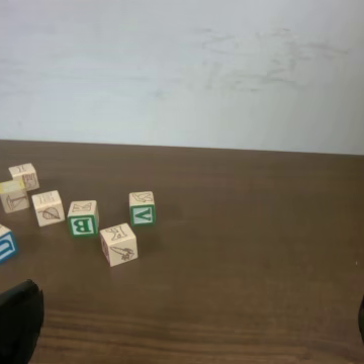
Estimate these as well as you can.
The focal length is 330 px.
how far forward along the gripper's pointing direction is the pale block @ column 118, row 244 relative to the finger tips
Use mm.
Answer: Roughly 207 mm ahead of the tips.
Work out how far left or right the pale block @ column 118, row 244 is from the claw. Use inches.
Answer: Approximately 3.3 in left.
